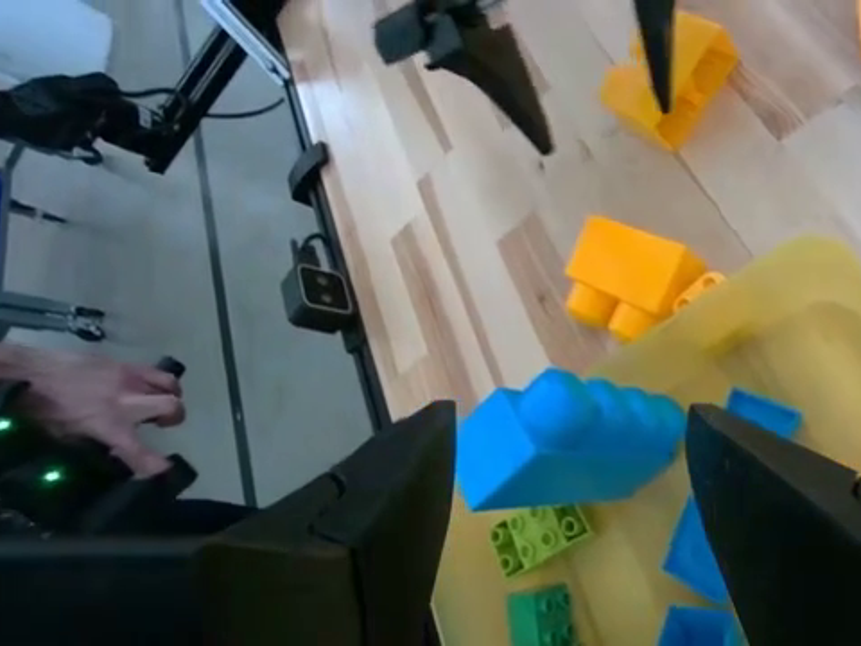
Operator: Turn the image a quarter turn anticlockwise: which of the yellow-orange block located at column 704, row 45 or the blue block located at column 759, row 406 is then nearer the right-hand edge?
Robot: the blue block
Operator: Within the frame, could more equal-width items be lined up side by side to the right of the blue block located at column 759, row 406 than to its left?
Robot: no
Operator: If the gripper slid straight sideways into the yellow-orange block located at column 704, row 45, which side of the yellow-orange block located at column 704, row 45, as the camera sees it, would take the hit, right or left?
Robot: left
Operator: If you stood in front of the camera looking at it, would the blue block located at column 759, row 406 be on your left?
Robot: yes
